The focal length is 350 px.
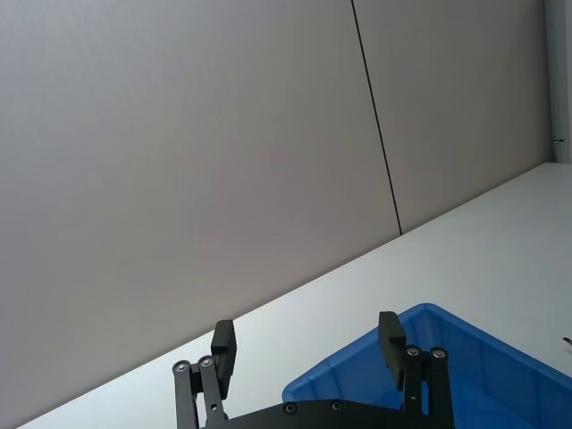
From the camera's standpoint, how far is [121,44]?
1.468ft

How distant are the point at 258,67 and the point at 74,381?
1.705 ft

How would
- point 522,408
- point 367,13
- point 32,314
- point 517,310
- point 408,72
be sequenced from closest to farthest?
point 522,408
point 517,310
point 32,314
point 367,13
point 408,72

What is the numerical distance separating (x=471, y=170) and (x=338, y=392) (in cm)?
56.8

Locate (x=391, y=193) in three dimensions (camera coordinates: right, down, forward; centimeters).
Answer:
(19.3, -2.9, 65.2)

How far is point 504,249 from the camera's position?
53.2 centimetres

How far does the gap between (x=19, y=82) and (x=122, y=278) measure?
27.3 cm

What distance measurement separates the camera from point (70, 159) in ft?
1.460

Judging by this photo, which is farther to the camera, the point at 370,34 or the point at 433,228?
the point at 433,228

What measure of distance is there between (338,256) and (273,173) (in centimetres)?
19.4

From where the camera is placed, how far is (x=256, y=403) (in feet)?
1.281

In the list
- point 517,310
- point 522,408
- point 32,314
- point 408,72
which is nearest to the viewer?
point 522,408

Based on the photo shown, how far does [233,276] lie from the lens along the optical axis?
558mm

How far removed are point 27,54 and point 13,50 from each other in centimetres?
1.3

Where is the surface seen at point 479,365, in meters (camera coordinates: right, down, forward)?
(0.170, 0.139, 0.309)

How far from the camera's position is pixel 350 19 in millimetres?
560

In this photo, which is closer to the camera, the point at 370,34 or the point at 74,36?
the point at 74,36

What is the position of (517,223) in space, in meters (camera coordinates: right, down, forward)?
(0.387, 0.025, 0.586)

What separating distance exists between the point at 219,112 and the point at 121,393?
408 millimetres

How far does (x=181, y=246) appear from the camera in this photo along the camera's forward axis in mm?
517

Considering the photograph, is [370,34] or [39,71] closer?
[39,71]

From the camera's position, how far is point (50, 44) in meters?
0.419

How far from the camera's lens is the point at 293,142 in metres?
0.559
